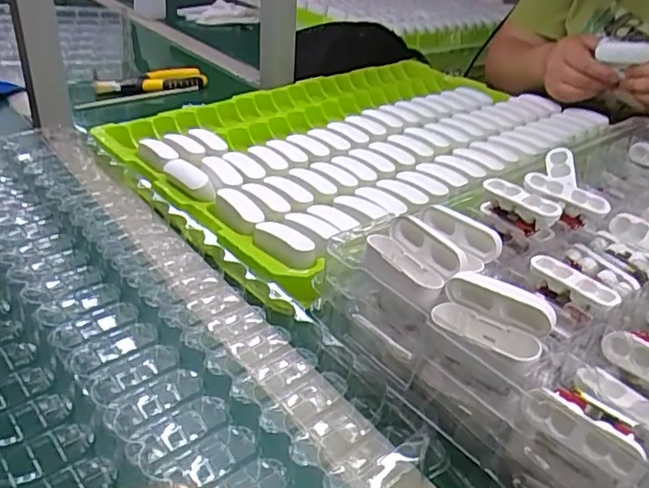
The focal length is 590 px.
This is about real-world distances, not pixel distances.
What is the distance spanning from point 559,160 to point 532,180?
0.220 feet

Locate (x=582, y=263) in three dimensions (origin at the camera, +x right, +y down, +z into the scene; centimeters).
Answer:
(18.9, 1.4, 43.2)

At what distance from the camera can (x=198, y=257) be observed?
1.719 feet

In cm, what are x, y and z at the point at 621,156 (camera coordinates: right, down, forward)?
(30.1, -8.9, 59.8)

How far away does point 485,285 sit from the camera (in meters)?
0.35

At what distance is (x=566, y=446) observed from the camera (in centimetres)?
31.0

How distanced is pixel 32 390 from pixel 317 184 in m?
0.33

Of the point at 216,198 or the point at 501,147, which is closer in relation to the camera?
the point at 216,198

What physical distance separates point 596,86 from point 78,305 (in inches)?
26.17

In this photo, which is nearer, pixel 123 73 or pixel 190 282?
pixel 190 282

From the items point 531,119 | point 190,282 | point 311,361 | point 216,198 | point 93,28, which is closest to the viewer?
point 311,361

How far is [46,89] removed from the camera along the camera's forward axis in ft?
2.62

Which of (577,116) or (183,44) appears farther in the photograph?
(183,44)

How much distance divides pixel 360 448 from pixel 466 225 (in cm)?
16.6

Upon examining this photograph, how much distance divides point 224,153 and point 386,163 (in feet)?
0.58

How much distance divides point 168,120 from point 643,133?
21.84 inches

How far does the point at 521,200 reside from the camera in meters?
0.44

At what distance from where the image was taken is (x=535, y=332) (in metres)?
0.34

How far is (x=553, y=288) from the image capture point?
1.328ft

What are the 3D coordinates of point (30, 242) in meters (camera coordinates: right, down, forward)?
(-0.264, -0.001, 0.528)

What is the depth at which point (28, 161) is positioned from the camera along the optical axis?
620 mm

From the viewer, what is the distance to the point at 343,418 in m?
0.38

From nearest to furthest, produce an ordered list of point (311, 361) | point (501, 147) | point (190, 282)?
point (311, 361)
point (190, 282)
point (501, 147)
